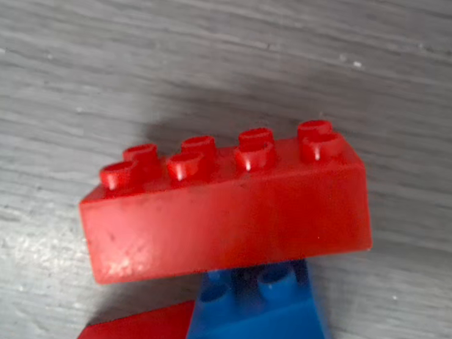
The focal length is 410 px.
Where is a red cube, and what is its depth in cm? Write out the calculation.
Pixel: (266, 200)
Edges: (82, 220), (365, 181)
Size in the image = √((365 - 82)² + (220 - 181)²) = 286 px
Physical size ≈ 6.4 cm
Depth = focal length × physical size / size in the image = 410 × 6.4 / 286 = 9.2 cm
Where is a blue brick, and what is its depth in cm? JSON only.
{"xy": [258, 338], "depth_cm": 9.4}
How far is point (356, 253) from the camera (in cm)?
12.5
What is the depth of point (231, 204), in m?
0.093
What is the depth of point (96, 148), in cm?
11.9
